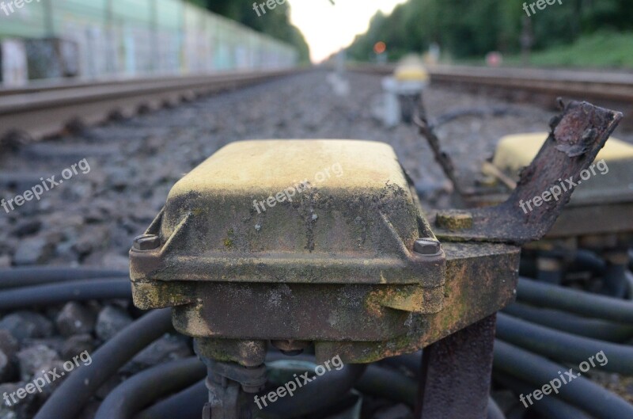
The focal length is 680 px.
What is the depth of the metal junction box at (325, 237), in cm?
45.2
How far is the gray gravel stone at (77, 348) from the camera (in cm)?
71.8
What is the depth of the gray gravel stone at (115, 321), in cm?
74.3
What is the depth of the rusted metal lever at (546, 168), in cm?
54.9
